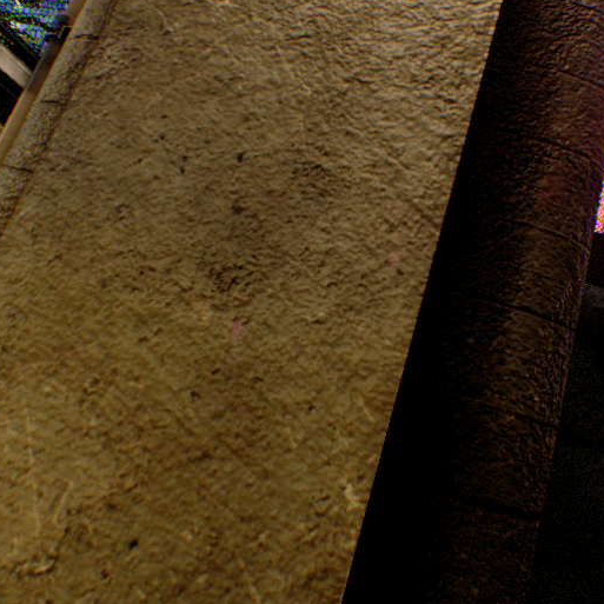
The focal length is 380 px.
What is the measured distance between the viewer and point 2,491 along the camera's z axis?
1285 millimetres

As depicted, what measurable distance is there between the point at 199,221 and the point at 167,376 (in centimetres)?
54

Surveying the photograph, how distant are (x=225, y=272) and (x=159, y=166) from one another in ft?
1.61

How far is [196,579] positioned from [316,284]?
95cm

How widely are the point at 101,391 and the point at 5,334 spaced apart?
1.36 feet

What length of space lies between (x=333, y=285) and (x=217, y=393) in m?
0.52

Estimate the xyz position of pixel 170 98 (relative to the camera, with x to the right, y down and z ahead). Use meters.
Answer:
(-0.51, -0.79, 1.47)

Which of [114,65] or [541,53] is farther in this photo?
[541,53]

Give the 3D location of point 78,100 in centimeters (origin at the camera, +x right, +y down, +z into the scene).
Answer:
(-87, -79, 152)

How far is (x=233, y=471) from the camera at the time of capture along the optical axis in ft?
3.95

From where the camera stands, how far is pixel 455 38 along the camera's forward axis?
136 centimetres

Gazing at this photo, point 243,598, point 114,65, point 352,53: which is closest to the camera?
point 243,598

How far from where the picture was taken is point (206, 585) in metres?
1.16

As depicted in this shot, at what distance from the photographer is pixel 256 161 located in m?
1.38

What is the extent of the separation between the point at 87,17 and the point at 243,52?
1.31 meters

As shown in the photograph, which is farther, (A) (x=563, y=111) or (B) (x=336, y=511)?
(A) (x=563, y=111)

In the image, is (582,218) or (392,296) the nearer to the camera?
(392,296)

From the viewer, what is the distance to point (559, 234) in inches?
62.7

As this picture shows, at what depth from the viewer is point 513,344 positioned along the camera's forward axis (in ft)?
5.00

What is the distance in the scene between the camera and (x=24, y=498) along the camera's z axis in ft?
4.17

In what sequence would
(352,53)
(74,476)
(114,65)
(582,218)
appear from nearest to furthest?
(74,476), (352,53), (114,65), (582,218)

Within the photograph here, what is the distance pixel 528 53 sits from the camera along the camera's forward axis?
172 centimetres

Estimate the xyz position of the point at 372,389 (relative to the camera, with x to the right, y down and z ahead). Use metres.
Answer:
(0.23, 0.27, 1.19)
